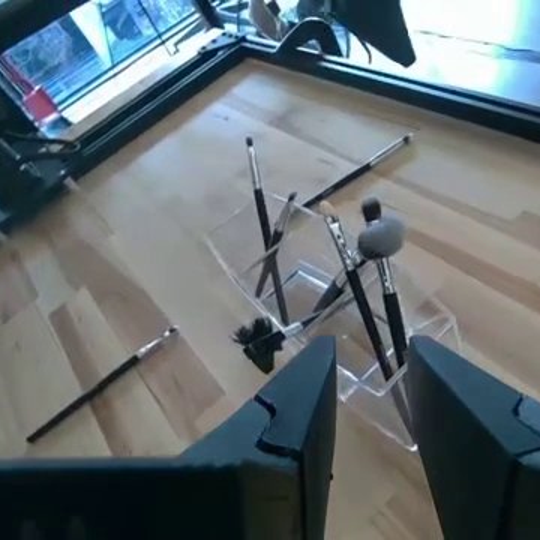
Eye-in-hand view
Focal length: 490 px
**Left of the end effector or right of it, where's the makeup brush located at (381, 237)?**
right

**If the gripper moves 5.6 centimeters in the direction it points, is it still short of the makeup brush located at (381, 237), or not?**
yes

